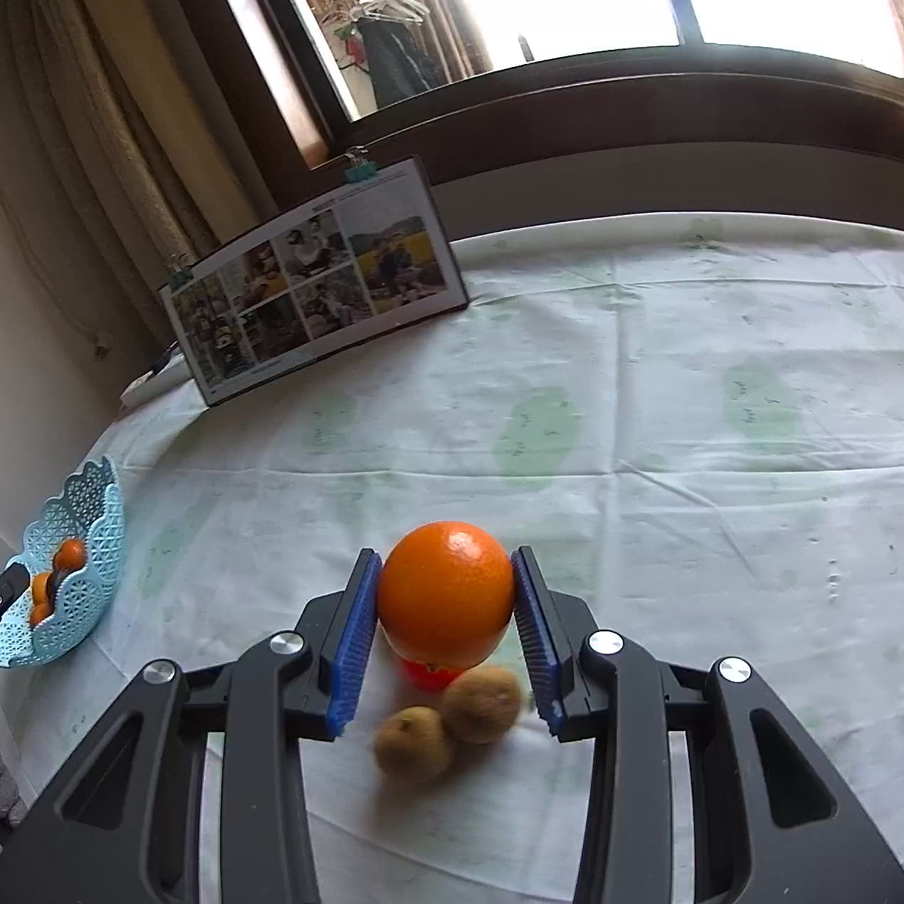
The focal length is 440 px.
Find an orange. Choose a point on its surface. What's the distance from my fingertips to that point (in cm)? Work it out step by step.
Where the fingertips would meet: at (450, 568), depth ≈ 12.9 cm
Orange: at (448, 577), depth ≈ 9.9 cm
Ahead = object depth - fingertip depth = 9.9 - 12.9 = -3.0 cm
Right of the fingertips ≈ -0.1 cm
Down from the fingertips ≈ -0.6 cm
Total distance = √(ahead² + right² + down²) = √((-3.0)² + (-0.1)² + (-0.6)²) = 3.1 cm
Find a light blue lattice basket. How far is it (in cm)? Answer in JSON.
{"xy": [87, 510], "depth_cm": 31.8}
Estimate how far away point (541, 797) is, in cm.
10.6
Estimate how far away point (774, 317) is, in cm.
22.0
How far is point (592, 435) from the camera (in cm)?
21.1
